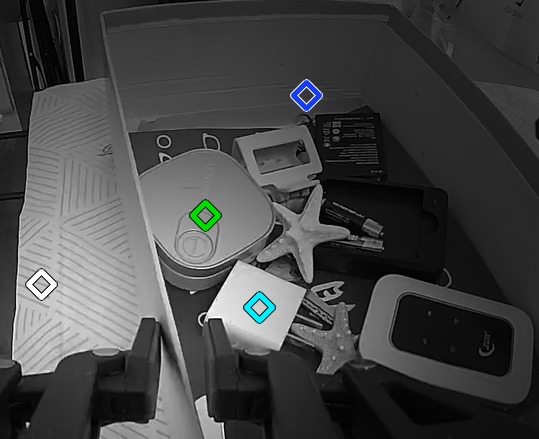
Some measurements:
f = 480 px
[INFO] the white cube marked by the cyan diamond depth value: 25 centimeters
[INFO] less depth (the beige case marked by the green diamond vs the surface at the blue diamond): the beige case marked by the green diamond
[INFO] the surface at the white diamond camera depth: 26 centimeters
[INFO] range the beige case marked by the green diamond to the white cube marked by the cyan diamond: 6 centimeters
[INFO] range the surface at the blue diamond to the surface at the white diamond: 23 centimeters
